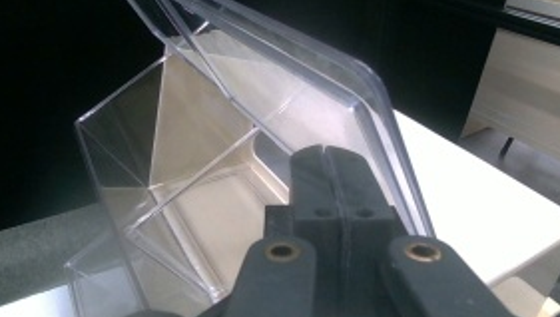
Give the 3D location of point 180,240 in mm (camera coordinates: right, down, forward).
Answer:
(-71, 59, 312)

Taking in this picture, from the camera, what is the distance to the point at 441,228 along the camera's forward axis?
5.86 inches

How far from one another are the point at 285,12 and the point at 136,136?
964 millimetres

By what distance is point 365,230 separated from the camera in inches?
3.19

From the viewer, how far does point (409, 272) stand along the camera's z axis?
0.066 m

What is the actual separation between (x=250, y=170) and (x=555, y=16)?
1.257m

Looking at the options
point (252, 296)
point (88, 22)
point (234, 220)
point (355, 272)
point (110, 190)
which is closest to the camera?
point (252, 296)

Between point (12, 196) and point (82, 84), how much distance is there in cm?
38.6

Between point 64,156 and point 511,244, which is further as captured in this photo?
point 64,156

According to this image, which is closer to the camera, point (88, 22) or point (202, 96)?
point (202, 96)

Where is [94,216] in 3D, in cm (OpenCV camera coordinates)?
(-61.5, 19.2, 144.6)

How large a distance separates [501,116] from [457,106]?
37.7 centimetres

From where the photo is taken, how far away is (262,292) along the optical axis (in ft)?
0.202

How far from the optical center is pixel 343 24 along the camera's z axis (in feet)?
4.294

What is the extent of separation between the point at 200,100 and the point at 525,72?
4.541ft

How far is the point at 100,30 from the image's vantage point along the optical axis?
3.423ft

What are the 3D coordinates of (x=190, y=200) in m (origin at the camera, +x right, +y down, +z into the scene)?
(-0.072, 0.034, 0.350)

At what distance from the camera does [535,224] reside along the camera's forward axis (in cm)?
15.0

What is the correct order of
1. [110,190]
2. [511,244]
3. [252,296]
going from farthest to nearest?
[110,190] > [511,244] > [252,296]

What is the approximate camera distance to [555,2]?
1.223 meters

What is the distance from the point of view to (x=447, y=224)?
151mm

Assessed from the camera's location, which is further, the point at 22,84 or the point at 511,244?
the point at 22,84

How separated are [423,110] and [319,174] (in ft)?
4.412
